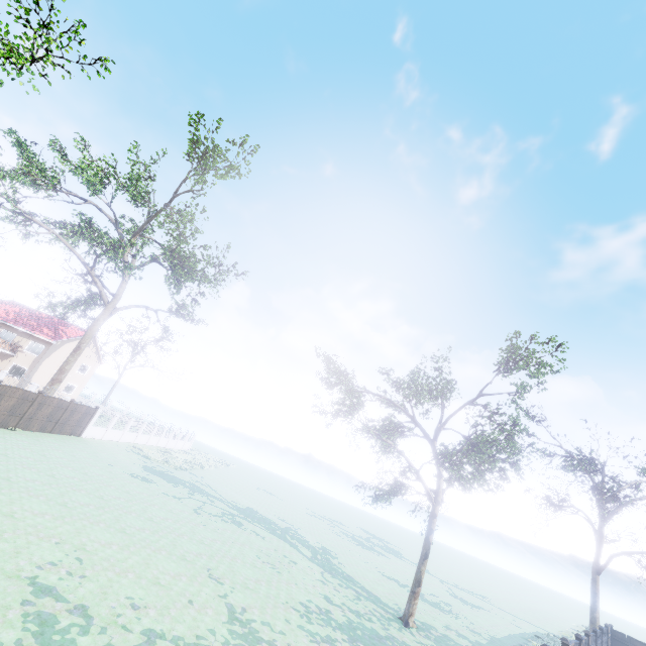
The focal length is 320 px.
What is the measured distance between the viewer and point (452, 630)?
1692cm

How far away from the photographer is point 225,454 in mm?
77500

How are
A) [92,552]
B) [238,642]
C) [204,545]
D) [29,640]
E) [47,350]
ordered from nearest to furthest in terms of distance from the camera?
[29,640] → [238,642] → [92,552] → [204,545] → [47,350]

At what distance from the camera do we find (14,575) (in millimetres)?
7484

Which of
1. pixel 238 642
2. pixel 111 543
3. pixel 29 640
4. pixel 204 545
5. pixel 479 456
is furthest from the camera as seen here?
pixel 479 456

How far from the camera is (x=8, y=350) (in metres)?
37.6

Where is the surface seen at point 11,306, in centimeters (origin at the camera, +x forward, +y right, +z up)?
(4381, -4224, 226)

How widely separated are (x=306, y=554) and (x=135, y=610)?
14.1 m

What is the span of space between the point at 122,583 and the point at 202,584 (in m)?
2.74

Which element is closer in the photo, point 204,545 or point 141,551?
point 141,551

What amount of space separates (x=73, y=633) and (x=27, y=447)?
15.7m

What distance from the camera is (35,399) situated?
20.9 meters

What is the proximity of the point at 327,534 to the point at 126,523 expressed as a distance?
22.1m

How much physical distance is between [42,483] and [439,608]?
23410mm

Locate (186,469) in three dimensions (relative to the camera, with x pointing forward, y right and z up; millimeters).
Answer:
(32844, -13907, -14934)

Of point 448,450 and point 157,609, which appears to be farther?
point 448,450

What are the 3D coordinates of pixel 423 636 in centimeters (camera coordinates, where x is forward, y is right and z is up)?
(1444, 449, -1401)

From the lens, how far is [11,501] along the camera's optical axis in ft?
35.9

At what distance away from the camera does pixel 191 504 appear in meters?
19.9

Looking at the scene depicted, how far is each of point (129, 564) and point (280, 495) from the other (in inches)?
1486

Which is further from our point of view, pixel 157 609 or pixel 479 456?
pixel 479 456

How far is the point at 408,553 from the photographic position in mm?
39000

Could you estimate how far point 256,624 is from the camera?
9633 millimetres
